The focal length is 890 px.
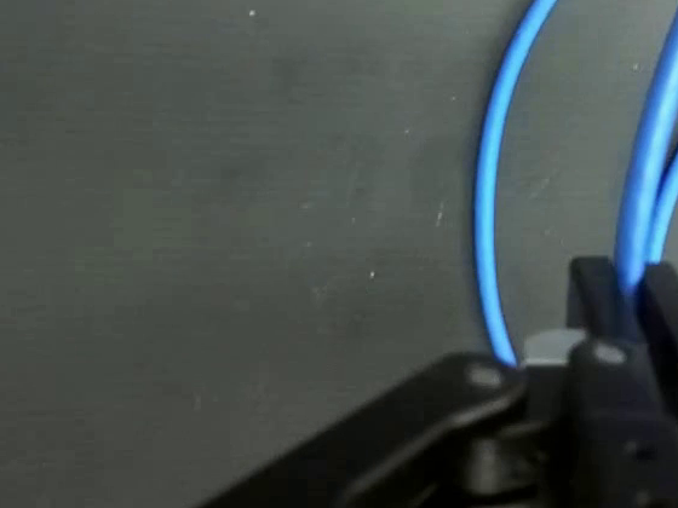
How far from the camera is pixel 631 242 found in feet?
0.526

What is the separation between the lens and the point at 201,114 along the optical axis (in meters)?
0.281

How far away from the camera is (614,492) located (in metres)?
0.088

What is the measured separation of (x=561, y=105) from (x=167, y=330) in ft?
0.484

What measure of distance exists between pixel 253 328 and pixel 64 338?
2.45 inches

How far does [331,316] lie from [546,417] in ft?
0.588

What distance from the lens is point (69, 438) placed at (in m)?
0.322

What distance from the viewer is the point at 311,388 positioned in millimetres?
306

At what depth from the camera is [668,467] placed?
92 millimetres

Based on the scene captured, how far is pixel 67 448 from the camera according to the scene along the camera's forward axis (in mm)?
323

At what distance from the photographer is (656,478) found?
0.296ft

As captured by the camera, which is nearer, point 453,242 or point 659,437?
point 659,437

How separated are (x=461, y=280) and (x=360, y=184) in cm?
4.5

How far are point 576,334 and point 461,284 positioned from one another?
0.144 m

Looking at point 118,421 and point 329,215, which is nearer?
point 329,215

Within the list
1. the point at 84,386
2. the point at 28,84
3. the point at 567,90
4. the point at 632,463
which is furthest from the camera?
the point at 84,386

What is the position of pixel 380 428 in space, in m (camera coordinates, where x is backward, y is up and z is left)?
(-0.109, -0.021, -0.005)

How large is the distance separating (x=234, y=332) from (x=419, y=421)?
0.647ft

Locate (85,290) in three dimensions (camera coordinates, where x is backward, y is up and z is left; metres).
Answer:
(-0.304, -0.012, 0.081)

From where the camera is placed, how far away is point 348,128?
0.907 ft

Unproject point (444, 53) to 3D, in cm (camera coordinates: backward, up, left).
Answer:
(-26.6, 6.1, -3.2)

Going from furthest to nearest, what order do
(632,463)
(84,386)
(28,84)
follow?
(84,386), (28,84), (632,463)

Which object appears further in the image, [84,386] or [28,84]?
[84,386]
